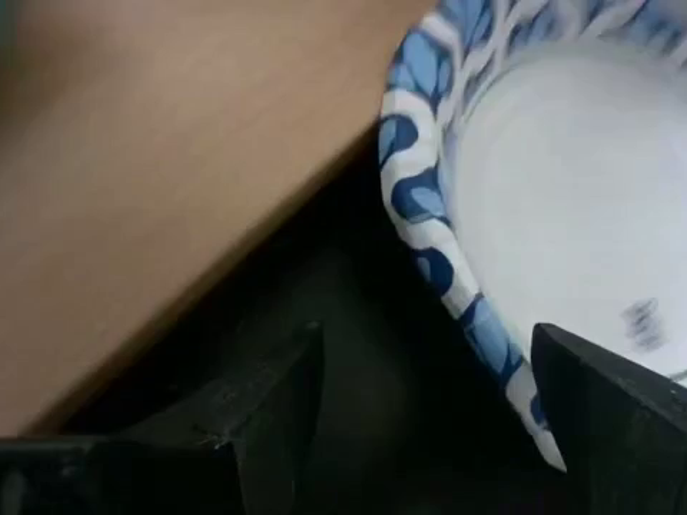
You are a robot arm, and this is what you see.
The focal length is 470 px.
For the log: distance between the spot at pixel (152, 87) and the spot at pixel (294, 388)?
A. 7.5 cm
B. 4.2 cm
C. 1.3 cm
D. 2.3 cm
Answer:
A
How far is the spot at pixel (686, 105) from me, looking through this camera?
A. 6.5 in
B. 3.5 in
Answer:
A
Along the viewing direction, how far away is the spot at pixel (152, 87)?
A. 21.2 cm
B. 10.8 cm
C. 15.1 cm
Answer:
B
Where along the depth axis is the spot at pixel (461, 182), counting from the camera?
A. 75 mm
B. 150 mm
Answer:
B
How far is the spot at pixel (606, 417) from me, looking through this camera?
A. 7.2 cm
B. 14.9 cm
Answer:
A
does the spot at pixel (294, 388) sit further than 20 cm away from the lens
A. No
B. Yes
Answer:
A
